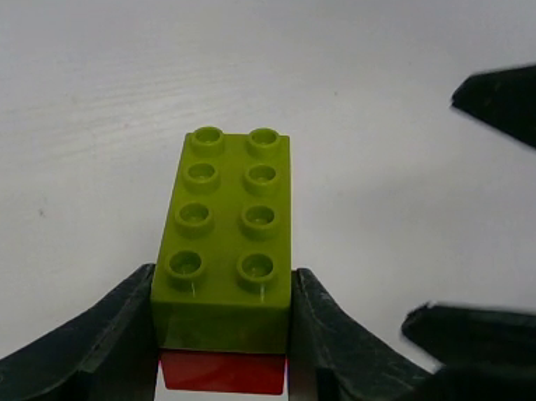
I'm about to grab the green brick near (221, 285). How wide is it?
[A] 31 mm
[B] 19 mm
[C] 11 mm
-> [A] 31 mm
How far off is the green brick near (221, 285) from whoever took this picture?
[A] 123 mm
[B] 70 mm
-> [A] 123 mm
